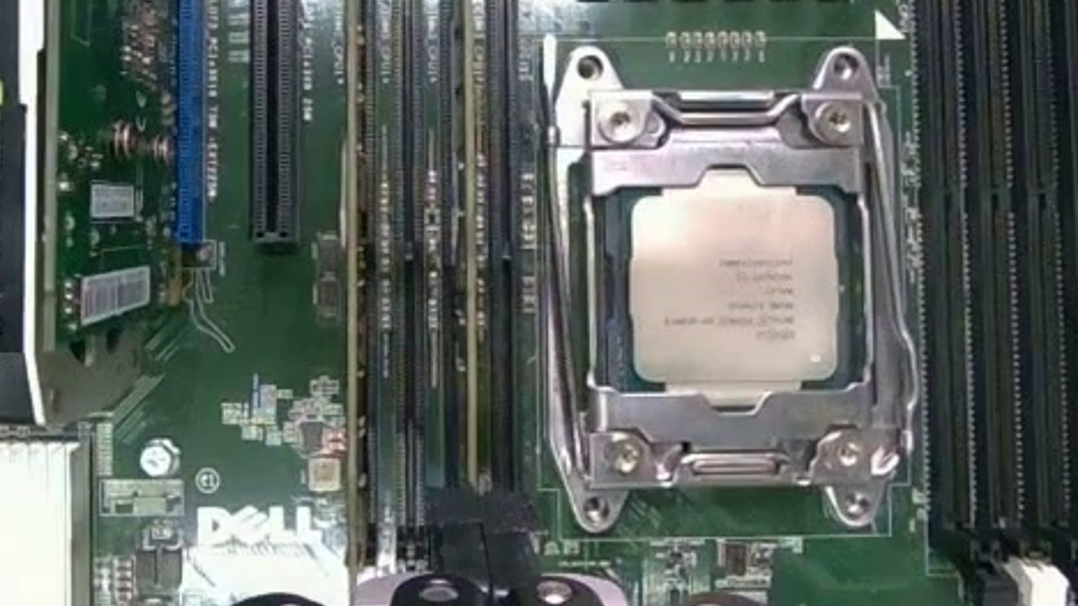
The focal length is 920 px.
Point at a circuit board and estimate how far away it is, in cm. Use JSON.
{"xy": [148, 305], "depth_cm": 16.8}
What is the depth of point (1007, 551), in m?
0.184
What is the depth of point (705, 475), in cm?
19.0
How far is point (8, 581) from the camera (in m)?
0.184
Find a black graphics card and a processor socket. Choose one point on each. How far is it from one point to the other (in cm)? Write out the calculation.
Black graphics card: at (5, 120), depth ~ 12.8 cm
Processor socket: at (738, 284), depth ~ 18.9 cm
Difference across the image ~ 12.8 cm
Depth difference = 18.9 - 12.8 = 6.1 cm
Straight-line distance = sqrt(difference across the image**2 + depth difference**2) = sqrt(12.8**2 + 6.1**2) = 14.2 cm
